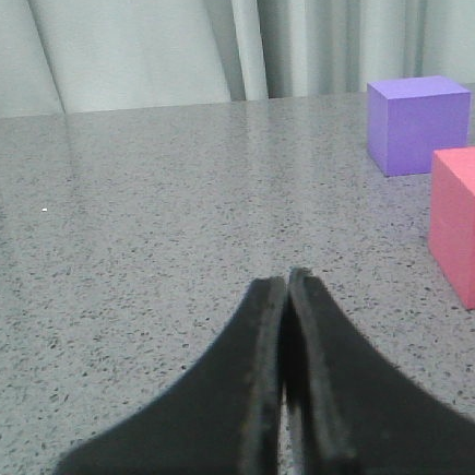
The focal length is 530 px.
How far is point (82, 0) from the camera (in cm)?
58.6
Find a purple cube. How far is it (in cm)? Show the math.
Pixel: (418, 115)
Edge pixels: (367, 126), (467, 126)
Size in pixels = 467 - 367 = 100 px
Actual size ≈ 7.9 cm
Depth = focal length · actual size / size in pixels = 530 · 7.9 / 100 = 41.9 cm
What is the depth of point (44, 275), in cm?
30.3
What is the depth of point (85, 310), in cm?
26.9
